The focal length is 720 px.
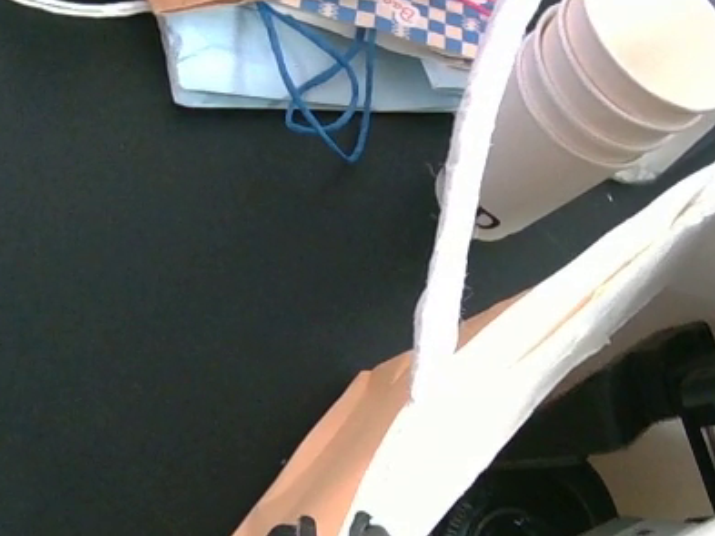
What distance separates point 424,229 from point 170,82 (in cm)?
17.2

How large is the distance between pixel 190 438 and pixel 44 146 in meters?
0.169

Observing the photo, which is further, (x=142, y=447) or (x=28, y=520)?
(x=142, y=447)

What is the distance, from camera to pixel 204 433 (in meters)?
0.334

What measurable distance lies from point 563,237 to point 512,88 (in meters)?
0.152

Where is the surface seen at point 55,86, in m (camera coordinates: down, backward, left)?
(-0.098, -0.381, 0.162)

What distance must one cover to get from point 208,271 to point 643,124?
0.220 m

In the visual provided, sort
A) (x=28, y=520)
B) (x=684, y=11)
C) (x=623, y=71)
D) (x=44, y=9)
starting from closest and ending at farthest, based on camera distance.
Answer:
(x=28, y=520) → (x=623, y=71) → (x=684, y=11) → (x=44, y=9)

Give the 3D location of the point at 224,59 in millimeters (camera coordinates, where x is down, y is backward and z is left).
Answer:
(-119, -413, 76)

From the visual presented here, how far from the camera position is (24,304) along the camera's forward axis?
0.326 meters

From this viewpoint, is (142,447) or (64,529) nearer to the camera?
(64,529)

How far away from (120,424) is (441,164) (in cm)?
25.9

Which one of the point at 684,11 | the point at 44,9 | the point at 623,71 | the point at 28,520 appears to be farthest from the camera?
the point at 44,9

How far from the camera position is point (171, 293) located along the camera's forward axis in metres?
0.358

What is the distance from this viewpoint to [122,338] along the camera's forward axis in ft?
1.108

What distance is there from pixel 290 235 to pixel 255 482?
13.8 centimetres

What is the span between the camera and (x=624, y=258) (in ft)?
0.427

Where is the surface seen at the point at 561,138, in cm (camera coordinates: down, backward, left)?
(-6.2, -35.3, -9.8)

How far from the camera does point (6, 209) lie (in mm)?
342

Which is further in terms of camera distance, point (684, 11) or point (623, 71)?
point (684, 11)

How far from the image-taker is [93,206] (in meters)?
0.361

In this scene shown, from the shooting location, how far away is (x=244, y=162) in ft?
1.341

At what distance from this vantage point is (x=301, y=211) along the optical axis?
41.0cm
